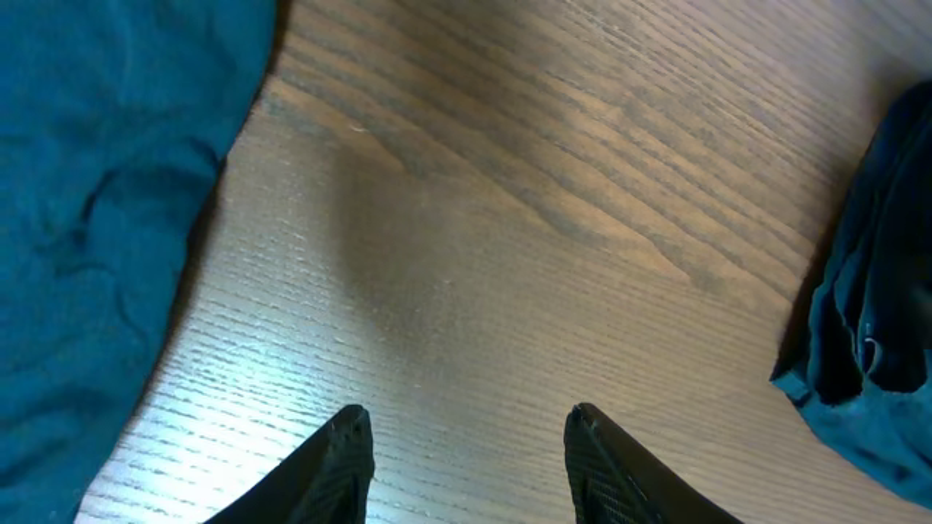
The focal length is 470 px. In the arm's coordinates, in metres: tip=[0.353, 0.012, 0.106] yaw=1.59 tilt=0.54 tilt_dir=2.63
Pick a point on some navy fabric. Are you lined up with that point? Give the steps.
Navy fabric: pixel (131, 74)
Where the gripper would land: (390, 339)
Offset right in the image ≈ -0.090 m
Offset up in the image ≈ 0.097 m
Image right, in the arm's axes = (cos(yaw), sin(yaw)) = (cos(1.59), sin(1.59)) = (-0.019, 1.000)
Image up, in the arm's axes = (-sin(yaw), cos(yaw)) = (-1.000, -0.019)
Move = offset right × image right + offset up × image up = -0.090 × (-0.019, 1.000) + 0.097 × (-1.000, -0.019) = (-0.095, -0.092) m
Goal = tip + move = (0.353, 0.012) + (-0.095, -0.092) = (0.258, -0.080) m
Length of the move = √((-0.095)² + (-0.092)²) = 0.132 m
Lined up (within 0.02 m)? 0.132 ≥ 0.02, so no
